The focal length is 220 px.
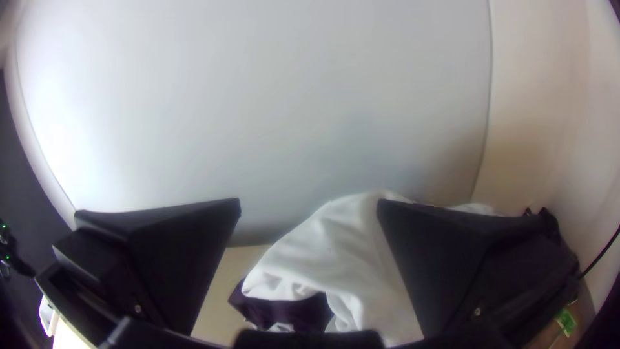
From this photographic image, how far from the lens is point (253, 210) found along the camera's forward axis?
1.873ft

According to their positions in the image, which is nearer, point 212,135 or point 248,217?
point 212,135

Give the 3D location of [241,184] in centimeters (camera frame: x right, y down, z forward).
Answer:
(-17.0, 9.0, 52.7)

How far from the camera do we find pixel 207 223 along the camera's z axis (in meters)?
0.07

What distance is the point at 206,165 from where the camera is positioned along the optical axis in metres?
0.50

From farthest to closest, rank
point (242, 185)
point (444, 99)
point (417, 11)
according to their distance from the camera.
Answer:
point (242, 185)
point (444, 99)
point (417, 11)

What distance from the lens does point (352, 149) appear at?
0.49m

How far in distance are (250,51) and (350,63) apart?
0.619ft

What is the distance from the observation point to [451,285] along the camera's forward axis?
1.84 inches

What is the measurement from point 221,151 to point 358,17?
1.316ft

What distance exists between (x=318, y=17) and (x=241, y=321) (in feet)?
1.91

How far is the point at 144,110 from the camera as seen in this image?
1.359ft

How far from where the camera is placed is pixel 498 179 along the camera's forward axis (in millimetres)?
482

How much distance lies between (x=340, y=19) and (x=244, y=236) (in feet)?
2.07

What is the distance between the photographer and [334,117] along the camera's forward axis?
449 millimetres

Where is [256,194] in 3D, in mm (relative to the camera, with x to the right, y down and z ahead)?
(-136, 116, 543)

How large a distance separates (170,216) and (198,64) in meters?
0.41

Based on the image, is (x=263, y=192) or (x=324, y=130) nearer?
(x=324, y=130)

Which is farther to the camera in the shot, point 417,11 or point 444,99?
point 444,99

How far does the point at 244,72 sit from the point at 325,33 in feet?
0.55

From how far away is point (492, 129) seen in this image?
46.7 cm

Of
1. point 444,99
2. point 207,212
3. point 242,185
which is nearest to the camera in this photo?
point 207,212

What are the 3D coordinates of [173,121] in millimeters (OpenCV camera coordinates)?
(-312, -60, 434)
